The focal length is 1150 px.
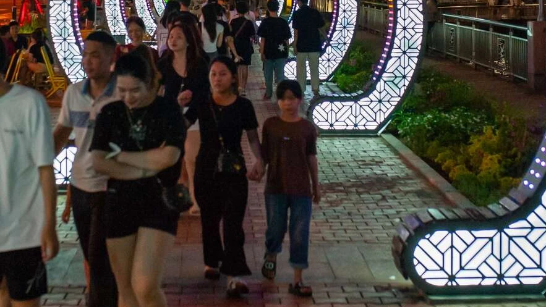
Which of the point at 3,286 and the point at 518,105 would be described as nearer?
the point at 3,286

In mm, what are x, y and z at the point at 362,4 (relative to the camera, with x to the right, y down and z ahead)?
(3259, -5450, 41935)

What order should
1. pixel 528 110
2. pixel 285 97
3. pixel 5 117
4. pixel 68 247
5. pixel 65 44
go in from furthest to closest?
pixel 65 44
pixel 528 110
pixel 68 247
pixel 285 97
pixel 5 117

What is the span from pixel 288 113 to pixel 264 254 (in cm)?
124

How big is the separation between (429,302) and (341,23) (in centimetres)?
1687

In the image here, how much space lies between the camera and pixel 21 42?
18.0m

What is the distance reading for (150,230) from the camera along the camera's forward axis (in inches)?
224

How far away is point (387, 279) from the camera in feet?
26.0

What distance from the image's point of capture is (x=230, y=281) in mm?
7424

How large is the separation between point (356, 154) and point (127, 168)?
26.8ft

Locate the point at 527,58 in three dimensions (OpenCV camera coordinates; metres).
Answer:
(4.43, -1.66, 20.25)

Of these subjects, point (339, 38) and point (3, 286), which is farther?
point (339, 38)

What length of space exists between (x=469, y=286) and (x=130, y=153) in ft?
9.24

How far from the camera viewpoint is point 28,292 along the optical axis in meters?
5.23

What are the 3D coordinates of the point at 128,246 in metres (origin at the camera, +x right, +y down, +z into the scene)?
(-0.72, 0.46, 5.69)

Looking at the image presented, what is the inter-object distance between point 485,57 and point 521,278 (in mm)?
16886

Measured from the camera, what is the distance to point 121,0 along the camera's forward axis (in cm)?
2968

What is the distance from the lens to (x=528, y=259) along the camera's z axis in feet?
24.4

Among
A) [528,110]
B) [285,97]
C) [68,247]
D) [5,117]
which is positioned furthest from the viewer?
[528,110]

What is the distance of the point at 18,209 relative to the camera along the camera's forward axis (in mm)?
5119

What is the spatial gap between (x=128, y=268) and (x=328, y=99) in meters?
9.65

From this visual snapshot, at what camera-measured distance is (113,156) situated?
5607 mm

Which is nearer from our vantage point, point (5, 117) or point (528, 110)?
point (5, 117)
